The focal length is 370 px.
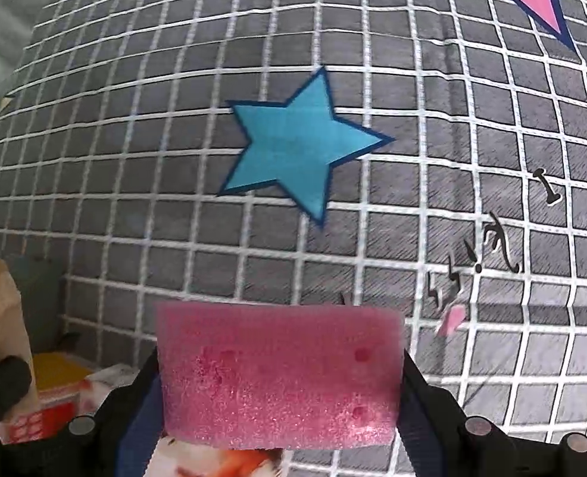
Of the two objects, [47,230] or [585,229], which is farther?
[47,230]

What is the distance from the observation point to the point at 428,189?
0.246m

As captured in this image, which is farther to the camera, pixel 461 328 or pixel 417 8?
pixel 417 8

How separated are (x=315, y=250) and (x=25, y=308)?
0.245m

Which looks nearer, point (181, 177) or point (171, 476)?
point (171, 476)

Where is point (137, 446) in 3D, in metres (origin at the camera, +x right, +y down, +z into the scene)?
(-0.038, 0.051, 0.074)

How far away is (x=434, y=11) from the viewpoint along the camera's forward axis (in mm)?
266

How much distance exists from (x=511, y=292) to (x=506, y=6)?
270mm

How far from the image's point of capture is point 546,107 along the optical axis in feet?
0.770

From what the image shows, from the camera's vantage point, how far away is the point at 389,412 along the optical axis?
9.3 centimetres

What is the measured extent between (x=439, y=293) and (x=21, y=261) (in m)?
0.331

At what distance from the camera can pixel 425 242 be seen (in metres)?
0.240

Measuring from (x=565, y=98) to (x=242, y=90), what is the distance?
0.281 metres

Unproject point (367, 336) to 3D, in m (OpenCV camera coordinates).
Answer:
(0.020, 0.027, 0.096)

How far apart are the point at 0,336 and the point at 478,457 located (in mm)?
158

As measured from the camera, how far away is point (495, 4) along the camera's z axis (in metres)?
0.257

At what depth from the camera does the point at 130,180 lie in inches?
11.57

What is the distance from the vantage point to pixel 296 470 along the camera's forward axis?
22.9 centimetres

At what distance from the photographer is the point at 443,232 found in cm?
23.9

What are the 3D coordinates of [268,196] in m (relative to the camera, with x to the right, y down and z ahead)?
(-0.019, -0.031, 0.268)

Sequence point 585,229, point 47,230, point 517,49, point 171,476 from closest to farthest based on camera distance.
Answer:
point 171,476 → point 585,229 → point 517,49 → point 47,230

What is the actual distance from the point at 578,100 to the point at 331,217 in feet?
0.812

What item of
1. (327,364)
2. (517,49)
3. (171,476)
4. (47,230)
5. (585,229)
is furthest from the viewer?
(47,230)
